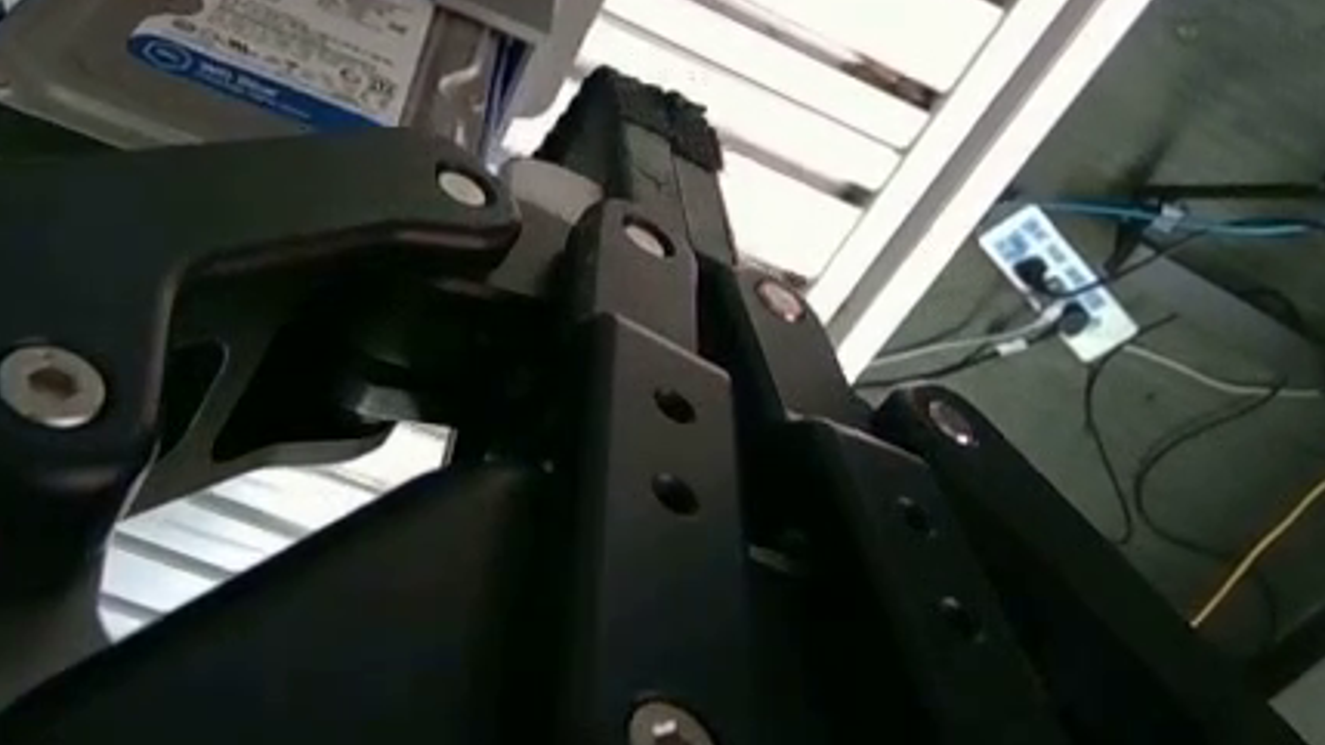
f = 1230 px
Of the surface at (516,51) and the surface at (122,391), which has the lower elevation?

surface at (516,51)

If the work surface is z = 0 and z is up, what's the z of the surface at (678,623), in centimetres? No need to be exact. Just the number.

30

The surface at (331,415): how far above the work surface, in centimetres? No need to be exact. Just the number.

27

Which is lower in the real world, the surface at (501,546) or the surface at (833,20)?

surface at (833,20)

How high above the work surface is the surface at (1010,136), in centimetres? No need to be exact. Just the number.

0

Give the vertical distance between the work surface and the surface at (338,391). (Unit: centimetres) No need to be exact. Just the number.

27

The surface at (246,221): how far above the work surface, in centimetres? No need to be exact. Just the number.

27

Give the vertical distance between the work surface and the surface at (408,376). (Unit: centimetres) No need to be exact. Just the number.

27

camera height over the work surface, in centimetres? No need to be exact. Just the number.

35

